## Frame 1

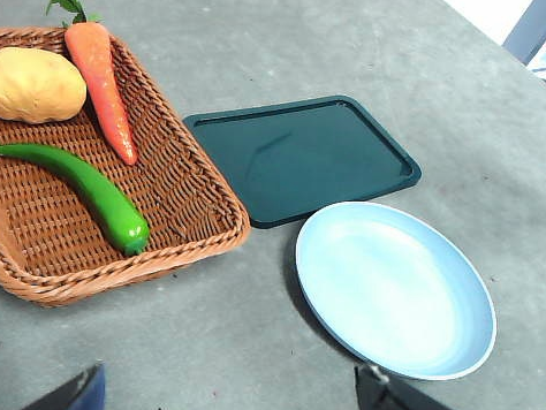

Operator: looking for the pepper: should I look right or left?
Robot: left
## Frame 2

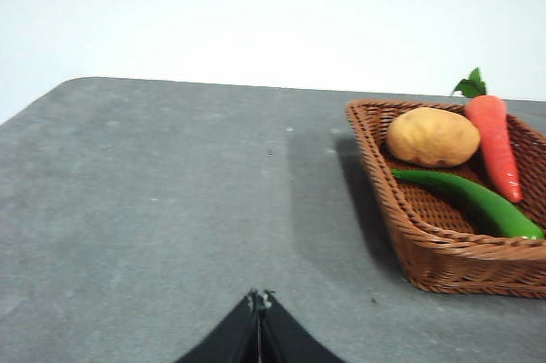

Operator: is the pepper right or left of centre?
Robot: right
